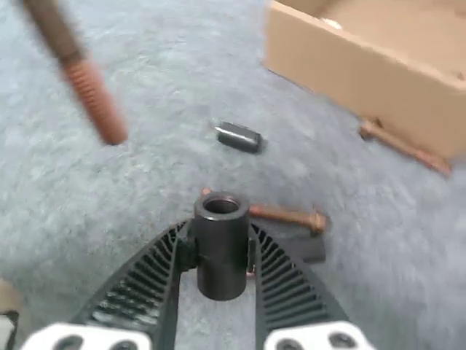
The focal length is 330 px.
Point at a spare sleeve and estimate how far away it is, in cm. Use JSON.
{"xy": [239, 135], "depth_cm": 26.8}
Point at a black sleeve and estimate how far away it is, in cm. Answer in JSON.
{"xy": [220, 243], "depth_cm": 11.4}
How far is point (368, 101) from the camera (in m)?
0.269
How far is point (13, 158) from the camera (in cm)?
28.7
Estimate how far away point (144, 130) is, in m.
0.296
